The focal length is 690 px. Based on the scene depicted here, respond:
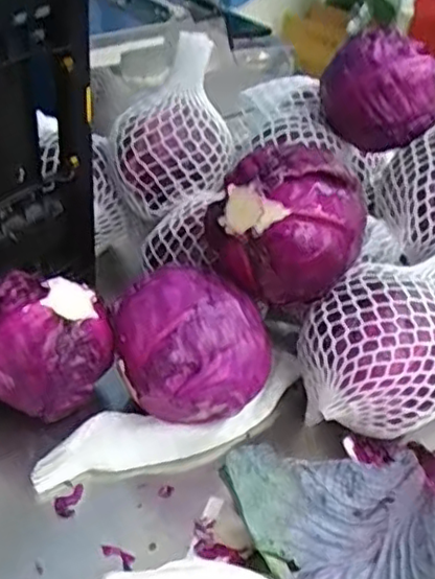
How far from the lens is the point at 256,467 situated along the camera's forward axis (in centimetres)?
48.0

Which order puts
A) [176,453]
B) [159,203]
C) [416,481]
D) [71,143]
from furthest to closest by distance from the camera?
[159,203]
[71,143]
[176,453]
[416,481]

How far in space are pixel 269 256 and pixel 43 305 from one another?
0.574 ft

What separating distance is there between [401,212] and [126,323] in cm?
27.9

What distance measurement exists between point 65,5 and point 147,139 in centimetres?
16.8

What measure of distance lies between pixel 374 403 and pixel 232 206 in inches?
7.43

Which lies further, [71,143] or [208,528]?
[71,143]

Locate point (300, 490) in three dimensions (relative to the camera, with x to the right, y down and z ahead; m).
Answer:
(0.061, 0.147, 0.493)

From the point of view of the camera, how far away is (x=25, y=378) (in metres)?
0.515

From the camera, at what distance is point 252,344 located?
1.723 feet

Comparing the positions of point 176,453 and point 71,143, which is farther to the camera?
point 71,143

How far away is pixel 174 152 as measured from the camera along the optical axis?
0.674 meters

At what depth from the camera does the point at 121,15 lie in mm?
1263

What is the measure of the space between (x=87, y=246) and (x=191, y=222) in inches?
4.68

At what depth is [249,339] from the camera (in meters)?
0.523

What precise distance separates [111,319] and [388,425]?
0.786ft

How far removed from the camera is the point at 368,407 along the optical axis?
53.1cm

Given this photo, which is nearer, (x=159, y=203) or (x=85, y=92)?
(x=85, y=92)

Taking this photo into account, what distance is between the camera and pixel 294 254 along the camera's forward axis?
51.1cm

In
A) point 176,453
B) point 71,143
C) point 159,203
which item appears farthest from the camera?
point 159,203

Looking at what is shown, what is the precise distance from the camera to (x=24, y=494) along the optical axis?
1.715 ft

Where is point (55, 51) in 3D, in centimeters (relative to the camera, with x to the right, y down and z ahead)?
(-13.2, -19.3, 57.7)

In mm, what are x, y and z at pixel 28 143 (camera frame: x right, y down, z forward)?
(-167, -128, 621)
